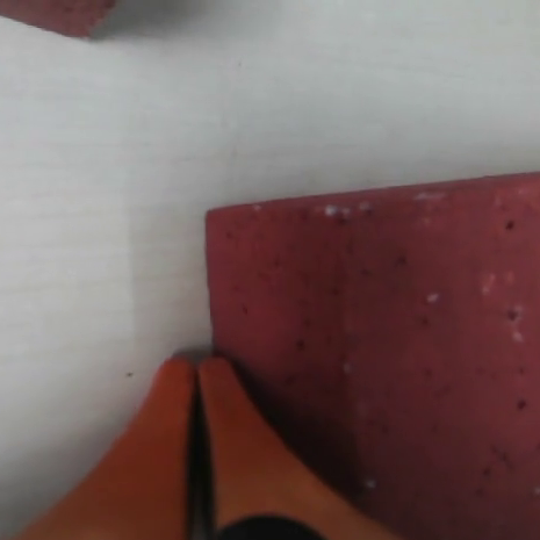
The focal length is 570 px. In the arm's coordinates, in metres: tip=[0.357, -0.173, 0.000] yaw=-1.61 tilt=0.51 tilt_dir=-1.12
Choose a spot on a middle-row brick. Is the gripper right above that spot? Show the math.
Middle-row brick: pixel (376, 350)
Where the gripper would land: (197, 405)
Error right in the picture ~ 0.008 m
Error up in the picture ~ 0.022 m
Picture right, in the arm's axes = (cos(yaw), sin(yaw)) = (cos(-1.61), sin(-1.61)) = (-0.039, -0.999)
Picture up, in the arm's axes = (-sin(yaw), cos(yaw)) = (0.999, -0.039)
Move = error right * picture right + error up * picture up = 0.008 * (-0.039, -0.999) + 0.022 * (0.999, -0.039) = (0.022, -0.009) m
Target = tip + move = (0.357, -0.173) + (0.022, -0.009) = (0.379, -0.182) m
Length of the move = sqrt(0.022**2 + (-0.009)**2) = 0.024 m
Lined up (within 0.02 m)? 0.024 >= 0.02, so no
